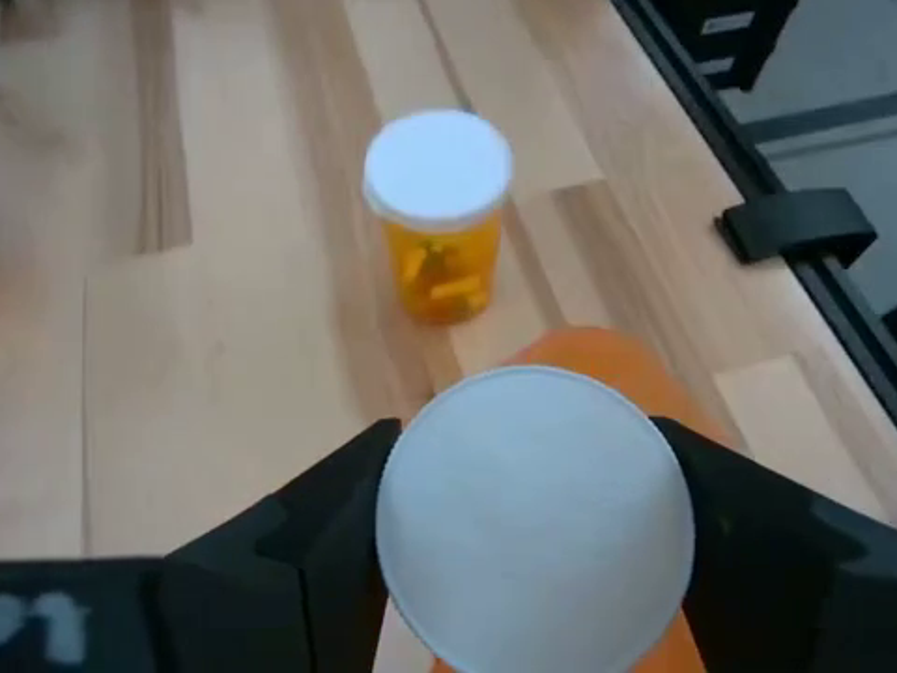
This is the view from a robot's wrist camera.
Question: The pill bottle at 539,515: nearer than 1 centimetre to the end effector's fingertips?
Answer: No

